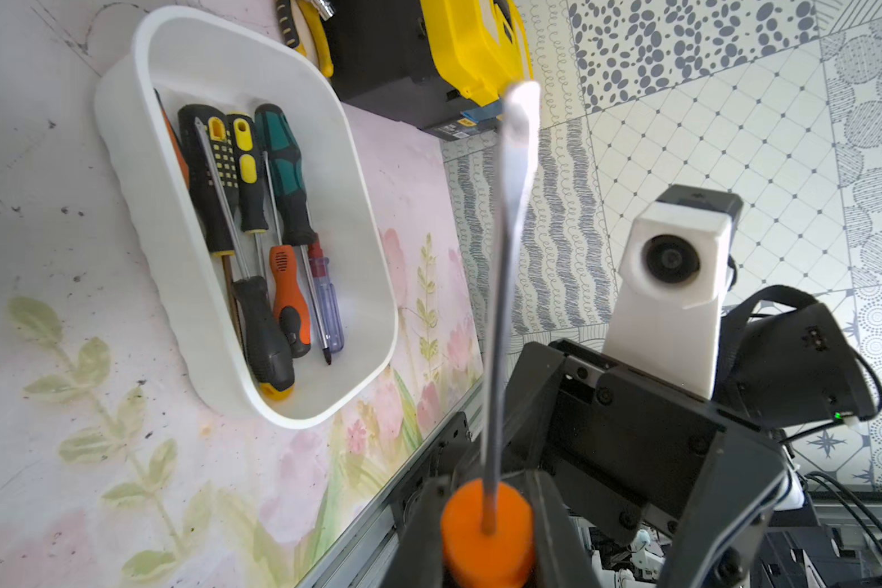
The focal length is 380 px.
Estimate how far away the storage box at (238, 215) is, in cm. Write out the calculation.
Real size ~ 16.6 cm
Opposite edges: (143, 250), (361, 172)
Size in the image = sqrt((361 - 143)**2 + (250 - 172)**2) = 232 px
Depth = focal length * real size / size in the image = 380 * 16.6 / 232 = 27.2 cm
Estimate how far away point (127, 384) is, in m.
0.214
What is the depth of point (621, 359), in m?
0.186
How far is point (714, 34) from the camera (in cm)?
60.0
